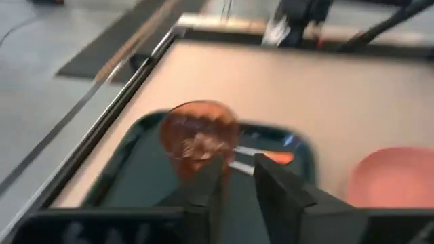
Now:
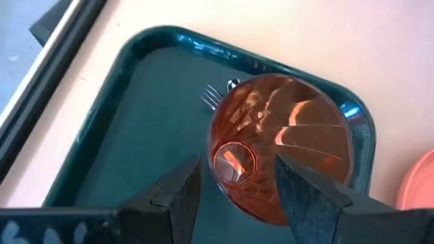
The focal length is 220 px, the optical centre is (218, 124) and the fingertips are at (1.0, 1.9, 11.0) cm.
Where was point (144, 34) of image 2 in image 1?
[146, 115]
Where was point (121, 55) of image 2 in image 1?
[131, 129]
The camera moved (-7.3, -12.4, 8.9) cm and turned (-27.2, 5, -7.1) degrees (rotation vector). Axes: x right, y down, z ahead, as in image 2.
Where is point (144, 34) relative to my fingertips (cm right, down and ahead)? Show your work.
In image 1: (146, 115)
Lens distortion: small
Corrected for the turn = (146, 115) rotated by (27.2, -5, 7.1) degrees = (119, -16)
Disparity in y = -16 - 34 = -50 px
Pixels from centre = -16 - 124 = -140 px
Depth = (focal length * move down - pixels from centre * move ahead) / disparity = (220 * (-12.4) - (-140) * 8.9) / (-50) = (-2728 - (-1246)) / (-50) = -1482 / (-50) = 29.6 cm
Right of the camera ~ -10.1 cm
Down from the camera ~ -12.2 cm
From the fingertips = (right, down, depth) - fingertips = (-10.1, -12.2, 29.6) - (1.0, 1.9, 11.0) = (-11.1, -14.1, 18.6) cm
Is that point where the fingertips would close? no
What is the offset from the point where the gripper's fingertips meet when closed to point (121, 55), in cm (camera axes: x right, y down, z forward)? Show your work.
In image 1: (131, 129)
Lens distortion: small
Corrected for the turn = (131, 129) rotated by (27.2, -5, 7.1) degrees = (102, 0)
Disparity in y = 0 - 55 = -55 px
Pixels from centre = 0 - 124 = -124 px
Depth = (focal length * move down - pixels from centre * move ahead) / disparity = (220 * (-12.4) - (-124) * 8.9) / (-55) = (-2728 - (-1103.6)) / (-55) = -1624.4 / (-55) = 29.5 cm
Right of the camera ~ -13.3 cm
Down from the camera ~ -9.3 cm
From the fingertips = (right, down, depth) - fingertips = (-13.3, -9.3, 29.5) - (1.0, 1.9, 11.0) = (-14.3, -11.2, 18.5) cm
Is that point where the fingertips would close? no
